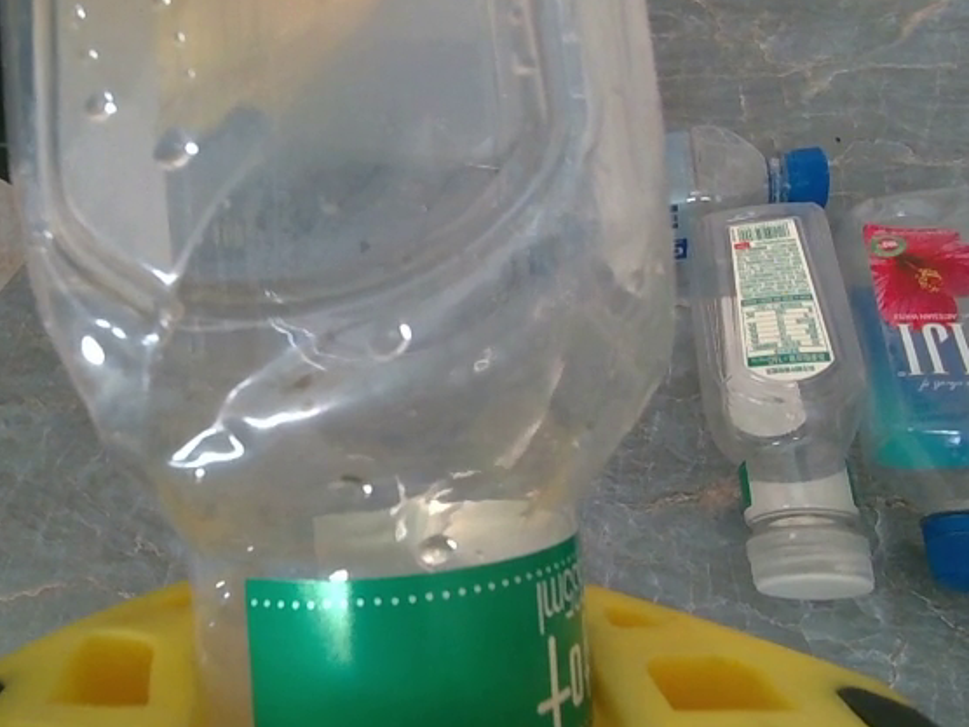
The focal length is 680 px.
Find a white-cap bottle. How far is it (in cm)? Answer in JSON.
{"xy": [781, 373], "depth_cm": 26.1}
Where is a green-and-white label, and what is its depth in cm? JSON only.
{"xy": [785, 339], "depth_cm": 26.6}
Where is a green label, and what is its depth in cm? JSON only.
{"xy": [440, 675], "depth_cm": 5.4}
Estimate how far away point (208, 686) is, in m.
0.064
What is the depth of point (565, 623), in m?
0.063
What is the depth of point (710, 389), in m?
0.282
